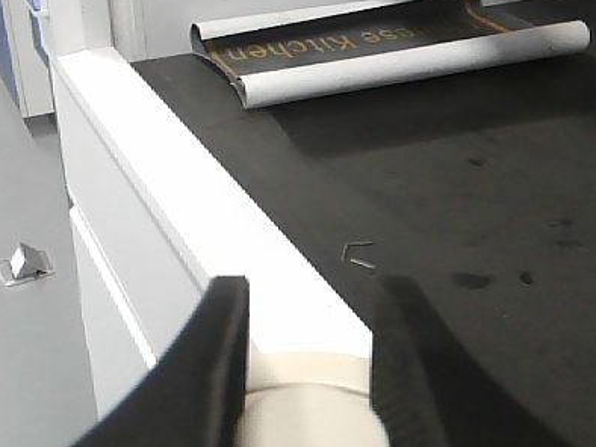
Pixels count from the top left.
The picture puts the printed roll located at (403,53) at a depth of 76 cm.
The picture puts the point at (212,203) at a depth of 54 cm.
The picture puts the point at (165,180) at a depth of 57 cm.
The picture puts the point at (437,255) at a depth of 52 cm.
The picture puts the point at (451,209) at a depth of 57 cm.
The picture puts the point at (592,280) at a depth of 50 cm.
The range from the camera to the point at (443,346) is 10 cm.
